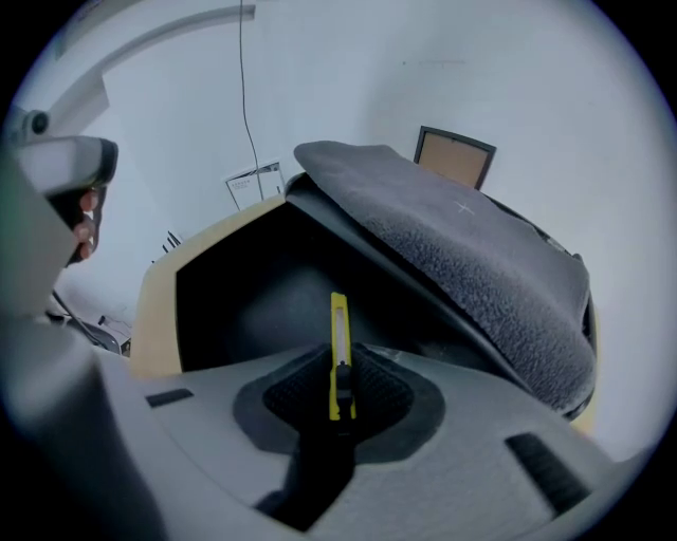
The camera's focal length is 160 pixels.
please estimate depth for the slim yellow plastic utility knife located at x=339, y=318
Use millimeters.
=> around 120 mm
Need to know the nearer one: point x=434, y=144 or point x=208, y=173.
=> point x=434, y=144
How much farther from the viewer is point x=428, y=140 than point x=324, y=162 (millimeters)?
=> around 118 mm
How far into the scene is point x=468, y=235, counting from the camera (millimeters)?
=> around 67 mm
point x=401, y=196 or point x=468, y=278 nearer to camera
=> point x=468, y=278
